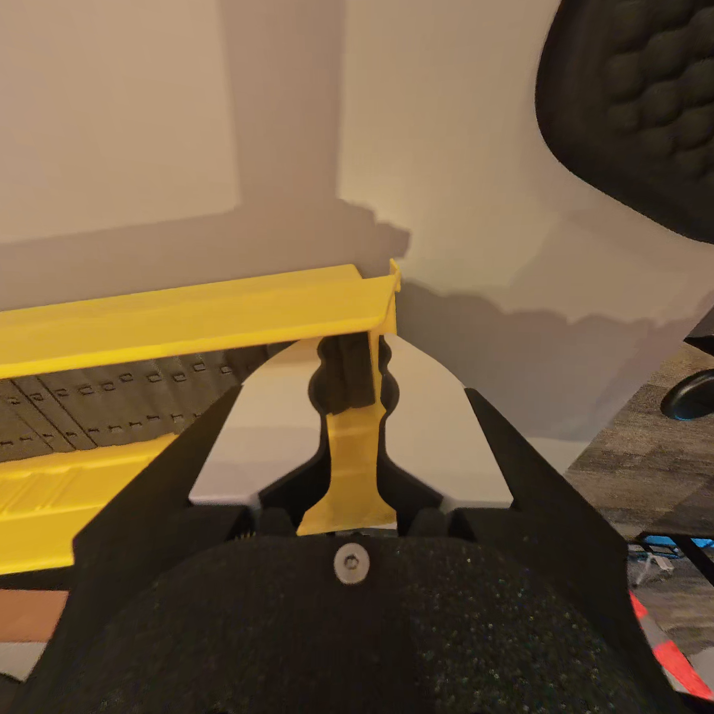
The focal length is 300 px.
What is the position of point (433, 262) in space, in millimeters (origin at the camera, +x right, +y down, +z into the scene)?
(46, -56, 179)

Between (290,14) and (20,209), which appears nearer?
(290,14)

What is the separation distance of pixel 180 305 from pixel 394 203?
0.385ft

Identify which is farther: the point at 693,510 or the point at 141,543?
the point at 693,510

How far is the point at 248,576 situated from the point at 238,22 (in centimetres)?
18.8

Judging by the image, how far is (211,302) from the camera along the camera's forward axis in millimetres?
122

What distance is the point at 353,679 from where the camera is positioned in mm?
38

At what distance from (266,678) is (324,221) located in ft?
0.56

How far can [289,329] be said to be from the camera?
9.3 centimetres

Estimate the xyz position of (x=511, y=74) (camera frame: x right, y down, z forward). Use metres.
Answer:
(0.069, -0.127, 0.135)

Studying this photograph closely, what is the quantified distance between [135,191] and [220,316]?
0.10 metres

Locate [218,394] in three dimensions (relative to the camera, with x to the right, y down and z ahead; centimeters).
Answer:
(-7.8, 2.1, 16.8)

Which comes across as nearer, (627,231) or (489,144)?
(489,144)

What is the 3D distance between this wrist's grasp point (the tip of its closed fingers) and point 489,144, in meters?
0.12

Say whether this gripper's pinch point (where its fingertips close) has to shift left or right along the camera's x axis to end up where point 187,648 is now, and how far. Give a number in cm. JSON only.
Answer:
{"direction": "left", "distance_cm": 2.2}

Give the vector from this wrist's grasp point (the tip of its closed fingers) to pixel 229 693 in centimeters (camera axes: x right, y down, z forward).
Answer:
(-1.5, 5.1, -10.7)

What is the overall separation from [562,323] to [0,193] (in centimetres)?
32.6

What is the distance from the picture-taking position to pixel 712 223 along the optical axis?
6.32 inches

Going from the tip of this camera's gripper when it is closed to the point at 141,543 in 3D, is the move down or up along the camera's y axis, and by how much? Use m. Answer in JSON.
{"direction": "down", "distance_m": 0.043}

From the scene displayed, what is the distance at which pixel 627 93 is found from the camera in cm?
12.6

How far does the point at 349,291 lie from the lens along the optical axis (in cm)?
11.6

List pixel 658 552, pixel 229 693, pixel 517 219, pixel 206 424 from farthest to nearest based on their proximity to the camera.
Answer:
1. pixel 658 552
2. pixel 517 219
3. pixel 206 424
4. pixel 229 693

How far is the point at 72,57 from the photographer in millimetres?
123

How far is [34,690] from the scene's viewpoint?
0.04 metres

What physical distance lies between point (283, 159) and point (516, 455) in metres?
0.16

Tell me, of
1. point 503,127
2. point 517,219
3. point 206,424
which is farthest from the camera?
point 517,219

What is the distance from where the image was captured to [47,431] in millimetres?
173
